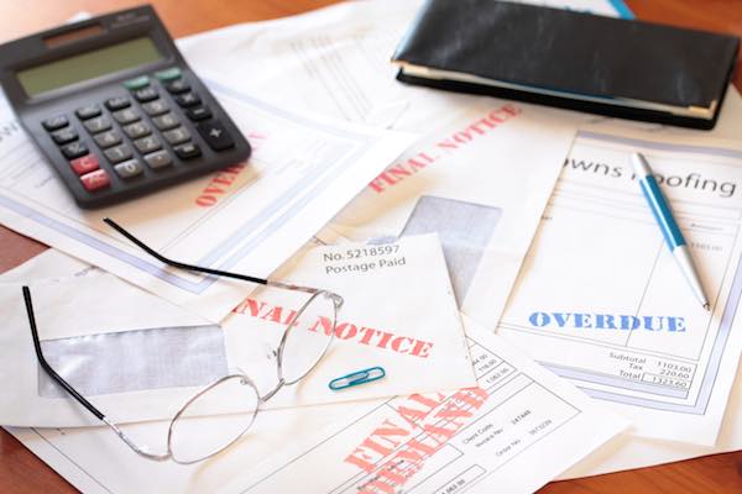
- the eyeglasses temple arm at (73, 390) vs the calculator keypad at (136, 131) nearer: The eyeglasses temple arm
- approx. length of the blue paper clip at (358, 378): 3 cm
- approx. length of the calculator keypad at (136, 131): 9 cm
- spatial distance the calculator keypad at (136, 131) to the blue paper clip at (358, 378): 23 cm
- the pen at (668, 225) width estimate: 1 cm
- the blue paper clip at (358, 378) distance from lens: 79 cm
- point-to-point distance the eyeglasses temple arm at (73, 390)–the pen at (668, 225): 35 cm
